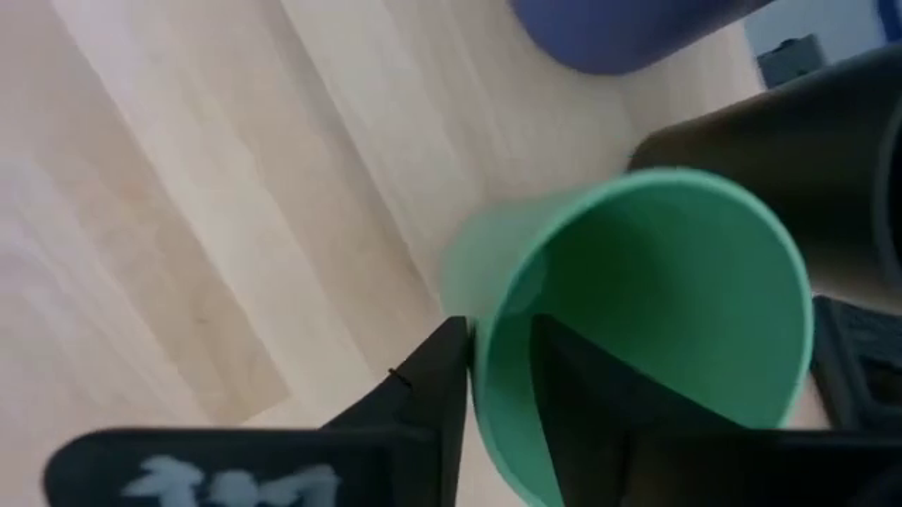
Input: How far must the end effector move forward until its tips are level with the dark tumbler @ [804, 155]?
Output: 0.022 m
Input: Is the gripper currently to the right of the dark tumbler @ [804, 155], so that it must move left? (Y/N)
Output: N
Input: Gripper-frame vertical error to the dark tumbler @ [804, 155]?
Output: 0.039 m up
